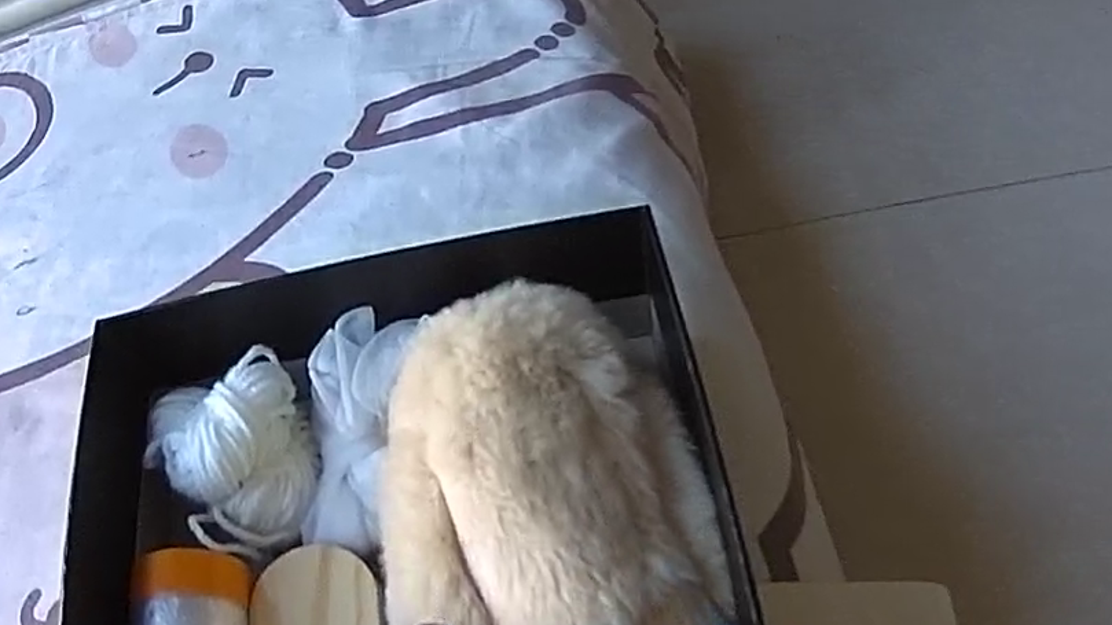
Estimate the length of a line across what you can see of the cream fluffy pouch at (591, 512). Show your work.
True size ≈ 9.8 cm
Edge pixels: (381, 554), (709, 489)
Size in the image = √((709 - 381)² + (554 - 489)²) = 334 px
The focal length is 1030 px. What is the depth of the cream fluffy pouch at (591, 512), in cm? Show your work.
Distance from the camera = focal length · true size / size in the image = 1030 · 9.8 / 334 = 30.2 cm
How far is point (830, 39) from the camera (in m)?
0.76
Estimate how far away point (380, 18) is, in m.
0.53
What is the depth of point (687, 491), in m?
0.29
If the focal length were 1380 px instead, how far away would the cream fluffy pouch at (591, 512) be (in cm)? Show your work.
Distance from the camera = focal length · true size / size in the image = 1380 · 9.8 / 334 = 40.5 cm
